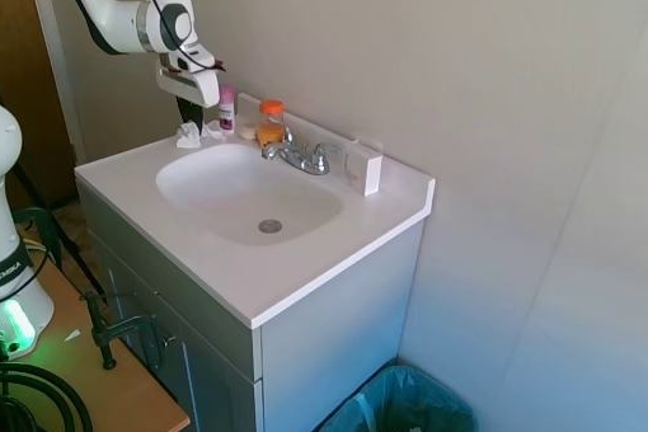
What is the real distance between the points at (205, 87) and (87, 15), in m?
0.25
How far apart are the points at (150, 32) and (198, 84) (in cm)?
14.7
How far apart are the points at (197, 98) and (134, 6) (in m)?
0.22
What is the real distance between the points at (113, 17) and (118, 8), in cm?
2.0
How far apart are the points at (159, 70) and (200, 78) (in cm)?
16.7
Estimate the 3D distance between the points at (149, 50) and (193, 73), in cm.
10.4
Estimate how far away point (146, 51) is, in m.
0.97
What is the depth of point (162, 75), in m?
1.15
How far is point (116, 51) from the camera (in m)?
0.98
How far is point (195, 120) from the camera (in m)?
1.15
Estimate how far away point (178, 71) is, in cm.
107.7
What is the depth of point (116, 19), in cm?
93.1
